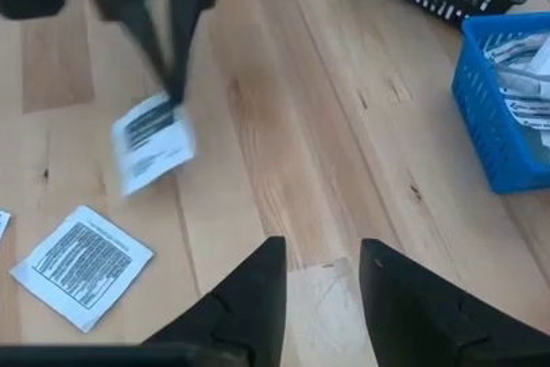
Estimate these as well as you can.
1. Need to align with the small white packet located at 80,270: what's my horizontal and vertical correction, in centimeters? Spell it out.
Twelve centimetres left; seven centimetres down
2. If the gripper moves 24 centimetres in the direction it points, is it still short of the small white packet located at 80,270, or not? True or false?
False
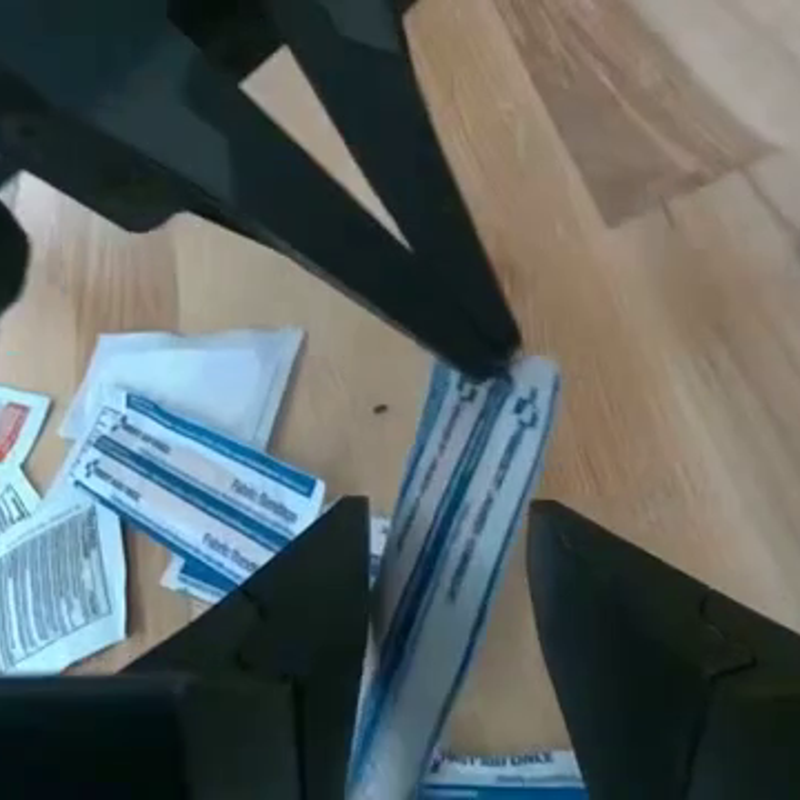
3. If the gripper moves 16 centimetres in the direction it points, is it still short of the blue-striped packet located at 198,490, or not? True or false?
False
